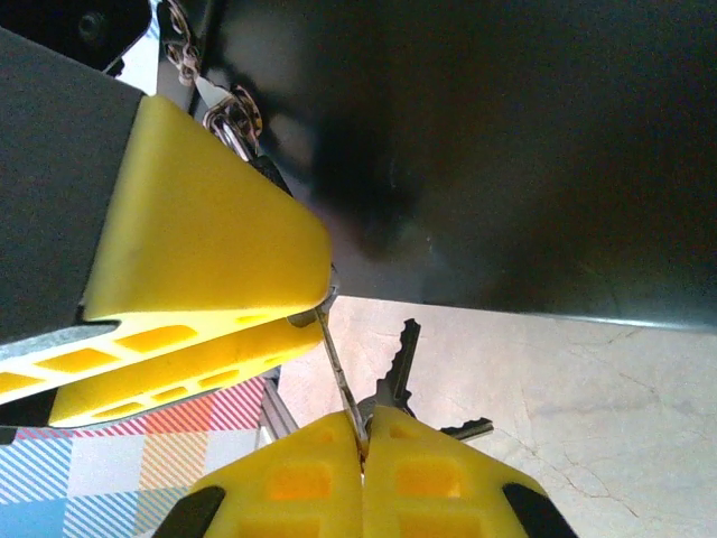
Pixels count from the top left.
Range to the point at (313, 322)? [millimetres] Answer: approximately 105 millimetres
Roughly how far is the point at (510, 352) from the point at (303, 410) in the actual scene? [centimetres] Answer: approximately 33.6 centimetres
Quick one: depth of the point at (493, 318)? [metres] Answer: approximately 0.255 metres
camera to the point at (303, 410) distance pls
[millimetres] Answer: approximately 518 millimetres
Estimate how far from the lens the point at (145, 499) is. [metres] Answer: approximately 0.627 metres
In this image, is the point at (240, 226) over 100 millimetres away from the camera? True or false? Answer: false
